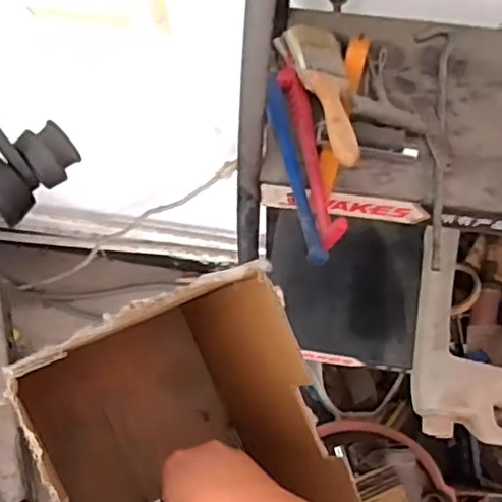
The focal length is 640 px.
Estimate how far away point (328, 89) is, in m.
0.602
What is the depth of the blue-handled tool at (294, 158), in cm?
61.0
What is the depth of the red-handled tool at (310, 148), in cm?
60.9
